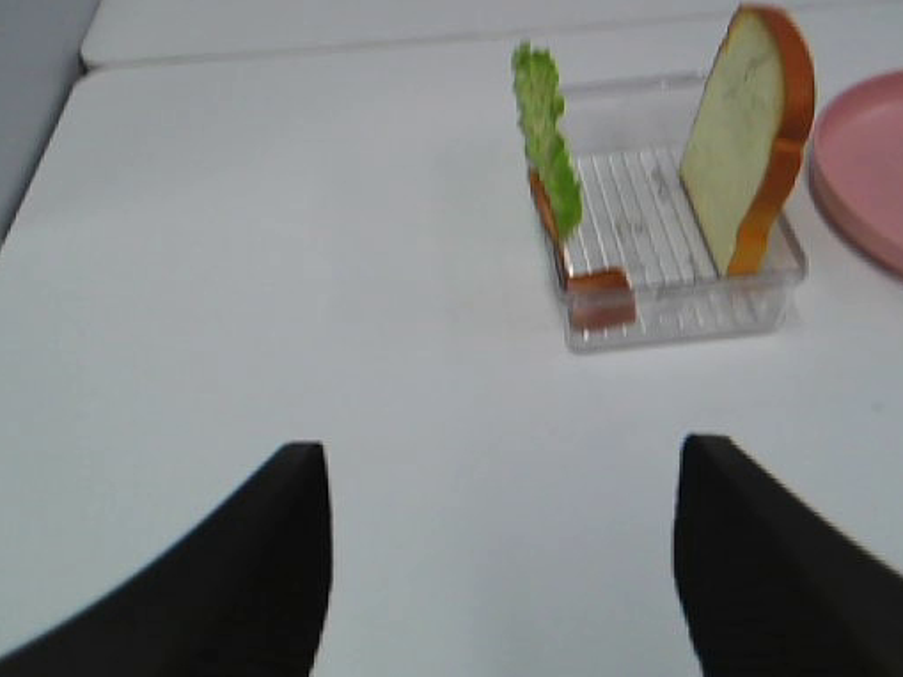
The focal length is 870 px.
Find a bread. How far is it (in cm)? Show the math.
Pixel: (740, 165)
Edge pixels: (712, 256), (786, 15)
Size in pixels = √((786 - 712)² + (256 - 15)²) = 252 px
Real size ≈ 14.4 cm
Distance = focal length × real size / size in pixels = 870 × 14.4 / 252 = 49.7 cm
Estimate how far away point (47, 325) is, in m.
0.52
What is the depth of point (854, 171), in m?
0.58
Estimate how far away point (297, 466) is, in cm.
10.6
